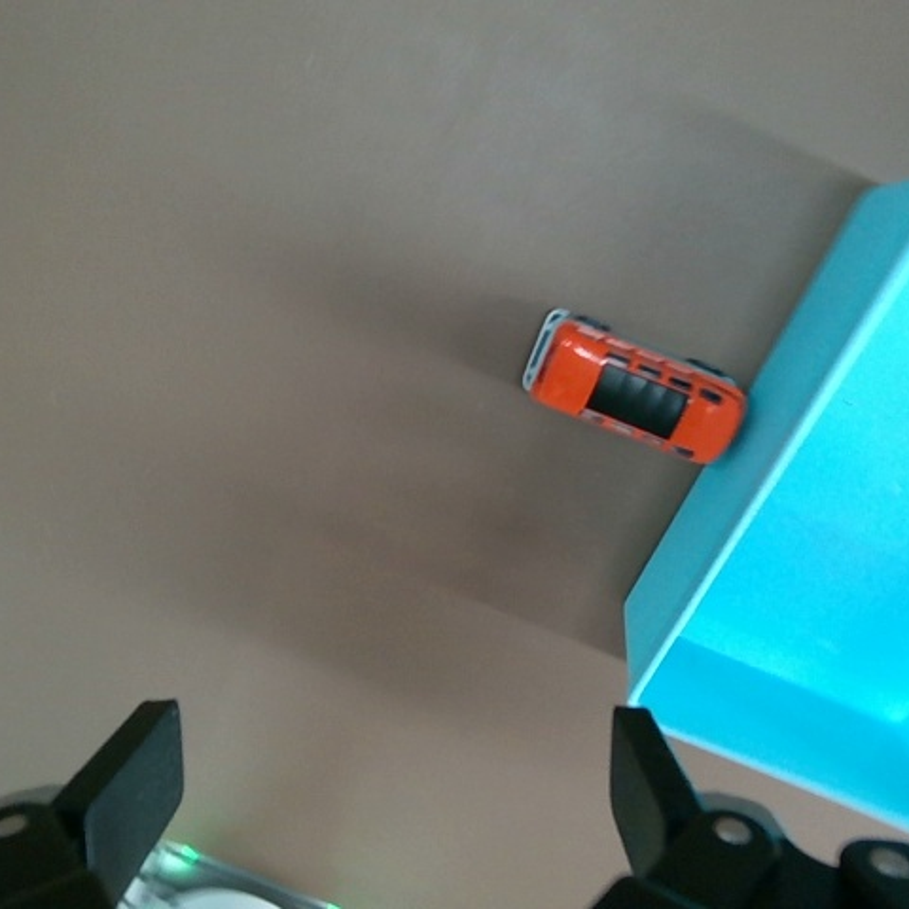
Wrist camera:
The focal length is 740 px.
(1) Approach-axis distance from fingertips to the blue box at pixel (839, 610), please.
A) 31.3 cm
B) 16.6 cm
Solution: A
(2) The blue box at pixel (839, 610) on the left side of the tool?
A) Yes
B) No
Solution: B
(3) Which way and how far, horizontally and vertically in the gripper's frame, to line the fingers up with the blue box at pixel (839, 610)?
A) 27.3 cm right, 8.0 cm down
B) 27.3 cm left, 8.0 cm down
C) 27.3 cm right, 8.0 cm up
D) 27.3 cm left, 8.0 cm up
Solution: A
